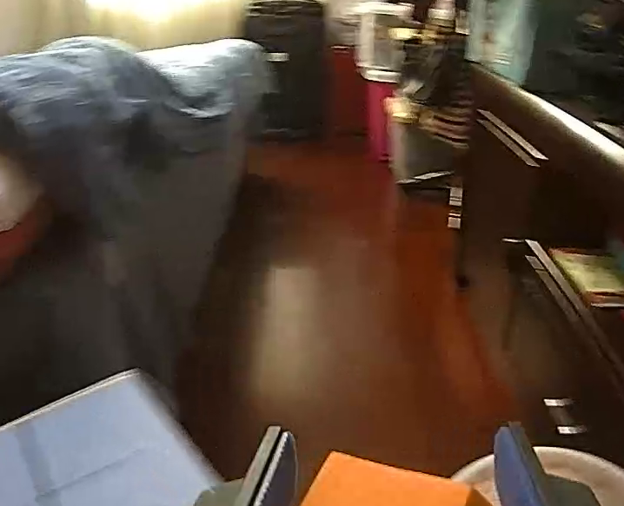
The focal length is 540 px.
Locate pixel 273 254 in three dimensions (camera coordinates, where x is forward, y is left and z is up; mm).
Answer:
(1706, 124, -5)

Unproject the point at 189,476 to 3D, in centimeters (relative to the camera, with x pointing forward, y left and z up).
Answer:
(32.9, 8.6, -14.6)

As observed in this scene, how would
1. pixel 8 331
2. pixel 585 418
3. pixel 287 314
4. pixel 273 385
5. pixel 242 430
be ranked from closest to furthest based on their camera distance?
pixel 8 331 → pixel 585 418 → pixel 242 430 → pixel 273 385 → pixel 287 314

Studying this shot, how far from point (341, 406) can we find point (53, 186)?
0.793 m

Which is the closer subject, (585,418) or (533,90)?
(585,418)

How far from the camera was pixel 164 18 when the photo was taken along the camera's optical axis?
2.752m

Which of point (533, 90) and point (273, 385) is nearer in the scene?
point (533, 90)

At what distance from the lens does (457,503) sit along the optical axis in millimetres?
87

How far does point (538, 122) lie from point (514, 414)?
1.996 ft

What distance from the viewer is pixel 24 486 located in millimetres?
313

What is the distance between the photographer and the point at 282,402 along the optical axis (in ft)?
3.694

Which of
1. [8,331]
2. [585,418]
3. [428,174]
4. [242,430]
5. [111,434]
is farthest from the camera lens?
[428,174]

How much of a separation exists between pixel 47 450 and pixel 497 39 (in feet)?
3.580

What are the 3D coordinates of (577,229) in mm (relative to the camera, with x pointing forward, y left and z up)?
(926, -500, 52)

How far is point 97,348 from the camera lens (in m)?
0.598

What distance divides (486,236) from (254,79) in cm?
102.5

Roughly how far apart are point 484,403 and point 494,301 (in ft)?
0.777

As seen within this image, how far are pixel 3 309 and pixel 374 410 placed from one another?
0.801 m

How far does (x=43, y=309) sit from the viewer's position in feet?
1.737

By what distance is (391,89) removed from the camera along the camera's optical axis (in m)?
2.307

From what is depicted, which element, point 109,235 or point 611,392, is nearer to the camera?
point 109,235

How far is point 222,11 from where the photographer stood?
9.020 ft

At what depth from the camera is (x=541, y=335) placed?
894 millimetres
